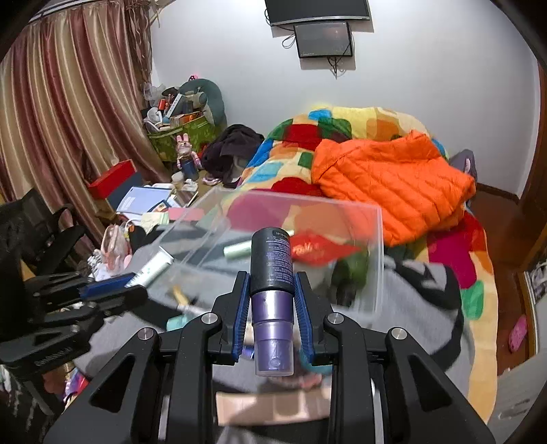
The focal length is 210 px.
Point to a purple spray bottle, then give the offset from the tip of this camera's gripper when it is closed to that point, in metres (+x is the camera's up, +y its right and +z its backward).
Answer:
(271, 273), offset (0.011, 0.000, 0.016)

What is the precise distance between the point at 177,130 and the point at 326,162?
4.788 ft

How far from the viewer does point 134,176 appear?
100.6 cm

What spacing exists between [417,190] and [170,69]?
2311mm

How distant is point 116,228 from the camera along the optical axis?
0.695 m

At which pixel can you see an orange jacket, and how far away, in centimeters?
(392,181), 43.5 centimeters

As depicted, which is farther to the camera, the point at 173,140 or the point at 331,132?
the point at 173,140

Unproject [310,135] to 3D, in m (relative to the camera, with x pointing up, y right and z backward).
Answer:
(0.356, 0.162, -0.758)

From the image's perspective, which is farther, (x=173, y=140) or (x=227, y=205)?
(x=173, y=140)

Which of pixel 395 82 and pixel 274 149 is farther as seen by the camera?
pixel 395 82

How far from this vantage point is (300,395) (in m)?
0.149

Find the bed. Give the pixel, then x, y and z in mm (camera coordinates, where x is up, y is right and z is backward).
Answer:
(444,260), at (-78, 408, -360)

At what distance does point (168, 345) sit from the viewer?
0.066 meters

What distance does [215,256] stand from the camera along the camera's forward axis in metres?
0.317

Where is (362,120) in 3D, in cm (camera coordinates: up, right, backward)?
(42.7, 37.6, -70.9)

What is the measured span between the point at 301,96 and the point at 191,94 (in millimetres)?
970

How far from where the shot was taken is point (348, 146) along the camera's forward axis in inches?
22.04

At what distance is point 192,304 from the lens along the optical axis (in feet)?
0.816

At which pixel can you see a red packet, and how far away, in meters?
(314, 251), 0.244 meters

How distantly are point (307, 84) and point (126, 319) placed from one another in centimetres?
174.8

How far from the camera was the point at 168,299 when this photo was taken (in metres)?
0.256
